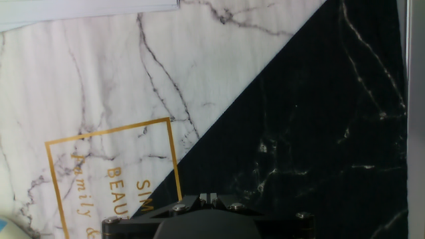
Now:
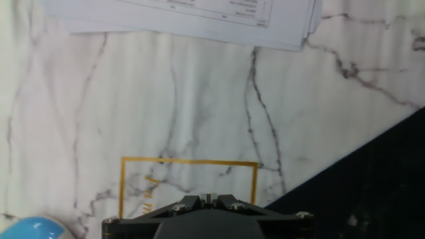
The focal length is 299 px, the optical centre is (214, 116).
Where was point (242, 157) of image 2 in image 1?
[154, 115]
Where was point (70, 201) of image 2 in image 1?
[9, 195]
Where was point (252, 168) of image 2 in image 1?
[165, 123]
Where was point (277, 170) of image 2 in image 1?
[187, 119]
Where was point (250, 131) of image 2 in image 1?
[154, 90]
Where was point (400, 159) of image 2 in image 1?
[288, 83]
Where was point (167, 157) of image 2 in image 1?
[85, 132]
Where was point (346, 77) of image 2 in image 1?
[223, 22]
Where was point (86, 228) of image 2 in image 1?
[29, 217]
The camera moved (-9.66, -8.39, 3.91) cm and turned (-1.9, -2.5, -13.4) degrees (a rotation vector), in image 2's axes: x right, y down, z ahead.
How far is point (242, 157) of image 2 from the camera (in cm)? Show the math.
In image 1: (154, 115)
Lens distortion: small
Without the rotation = (154, 115) rotated by (1.9, 2.5, 13.4) degrees = (170, 93)
Shift in x = 170 − 242 = -72 px
Pixels from centre = 170 − 214 = -44 px
Depth = (focal length × move right − pixels from centre × move ahead) / shift = (299 × (-9.66) − (-44) × 3.91) / (-72) = (-2888.34 − (-172.04)) / (-72) = -2716.3 / (-72) = 37.7 cm
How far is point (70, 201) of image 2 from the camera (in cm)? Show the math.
In image 1: (9, 195)
Lens distortion: small
Without the rotation = (9, 195) rotated by (1.9, 2.5, 13.4) degrees = (18, 136)
Shift in y = 136 − 201 = -65 px
Pixels from centre = 136 − 116 = 20 px
Depth = (focal length × move down − pixels from centre × move ahead) / shift = (299 × (-8.39) − 20 × 3.91) / (-65) = (-2508.61 − 78.2) / (-65) = -2586.81 / (-65) = 39.8 cm
